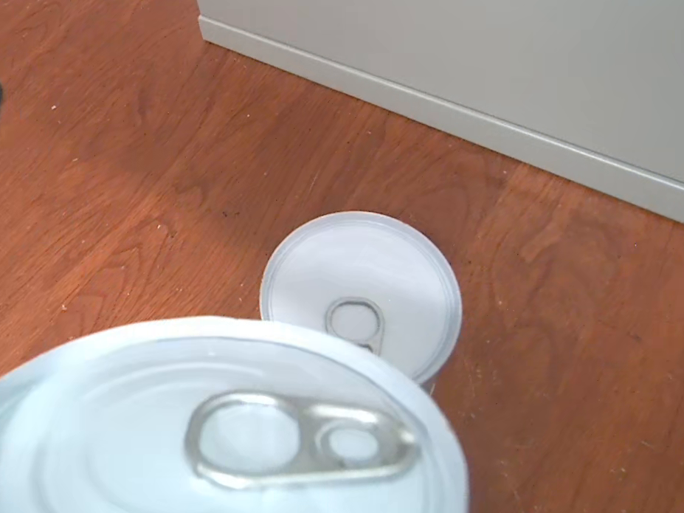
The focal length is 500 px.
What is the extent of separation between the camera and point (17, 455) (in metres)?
0.069

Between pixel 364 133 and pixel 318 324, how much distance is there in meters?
0.162

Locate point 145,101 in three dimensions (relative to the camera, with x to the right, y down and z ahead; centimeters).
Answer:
(-14.9, -11.2, 35.2)

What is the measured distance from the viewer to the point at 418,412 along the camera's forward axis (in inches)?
3.17

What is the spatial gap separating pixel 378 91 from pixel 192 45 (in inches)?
6.38

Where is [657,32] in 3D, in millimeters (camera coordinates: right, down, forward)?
(117, -83, 233)

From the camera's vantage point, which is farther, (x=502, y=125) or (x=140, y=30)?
(x=140, y=30)

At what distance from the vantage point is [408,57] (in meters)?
0.301

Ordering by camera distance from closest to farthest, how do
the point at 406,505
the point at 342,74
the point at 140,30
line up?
the point at 406,505 → the point at 342,74 → the point at 140,30

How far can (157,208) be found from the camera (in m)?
0.303

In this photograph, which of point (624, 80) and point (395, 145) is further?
point (395, 145)

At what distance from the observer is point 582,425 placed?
24.7cm

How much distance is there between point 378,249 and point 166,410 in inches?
5.66

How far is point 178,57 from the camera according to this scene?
0.375 metres

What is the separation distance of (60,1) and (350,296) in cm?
43.4

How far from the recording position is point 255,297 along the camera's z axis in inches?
10.79

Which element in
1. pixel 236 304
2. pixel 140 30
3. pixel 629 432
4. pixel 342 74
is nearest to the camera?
pixel 629 432

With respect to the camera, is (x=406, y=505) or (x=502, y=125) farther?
(x=502, y=125)

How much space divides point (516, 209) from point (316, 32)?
153mm

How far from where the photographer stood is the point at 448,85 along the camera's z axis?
0.987ft

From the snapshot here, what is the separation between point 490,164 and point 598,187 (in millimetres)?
50

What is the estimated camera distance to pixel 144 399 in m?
0.083

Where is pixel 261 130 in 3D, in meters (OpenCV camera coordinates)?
(-0.055, -0.081, 0.334)
